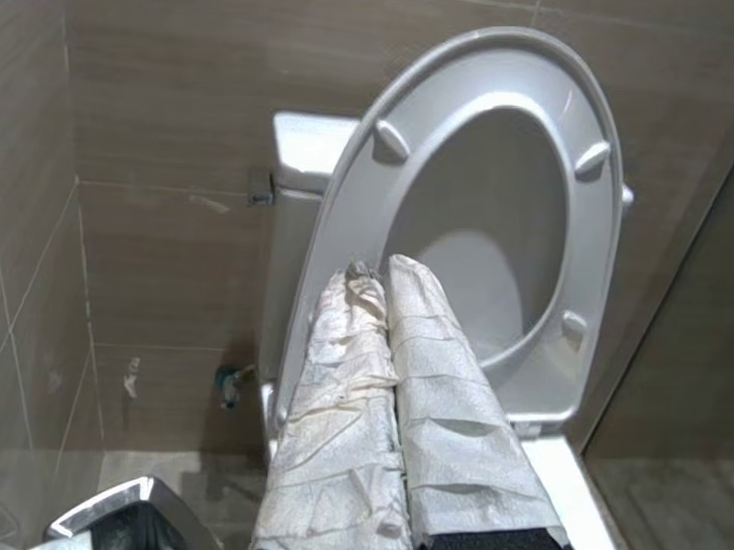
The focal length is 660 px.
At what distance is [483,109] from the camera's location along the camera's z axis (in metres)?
0.648

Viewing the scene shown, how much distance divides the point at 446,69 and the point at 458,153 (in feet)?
0.304

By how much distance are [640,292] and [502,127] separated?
2.495 feet

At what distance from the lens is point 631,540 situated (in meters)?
1.248

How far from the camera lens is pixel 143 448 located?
1376 millimetres

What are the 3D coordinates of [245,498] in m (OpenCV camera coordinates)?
(-0.244, 0.447, 1.272)

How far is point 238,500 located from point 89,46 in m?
0.863

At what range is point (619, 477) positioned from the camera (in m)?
1.388

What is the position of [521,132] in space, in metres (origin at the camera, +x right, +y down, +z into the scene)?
(0.154, -0.143, 0.687)

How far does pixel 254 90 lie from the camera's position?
103.1 centimetres

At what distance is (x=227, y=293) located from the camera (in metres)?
1.201

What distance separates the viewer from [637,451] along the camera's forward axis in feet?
4.606

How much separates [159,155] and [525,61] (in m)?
0.664

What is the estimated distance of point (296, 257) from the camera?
79.6 cm

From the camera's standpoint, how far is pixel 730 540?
1218mm

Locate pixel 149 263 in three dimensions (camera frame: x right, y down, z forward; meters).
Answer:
(-0.403, -0.021, 1.186)

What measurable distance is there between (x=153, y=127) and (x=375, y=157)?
0.541 meters

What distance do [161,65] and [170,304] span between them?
0.437m
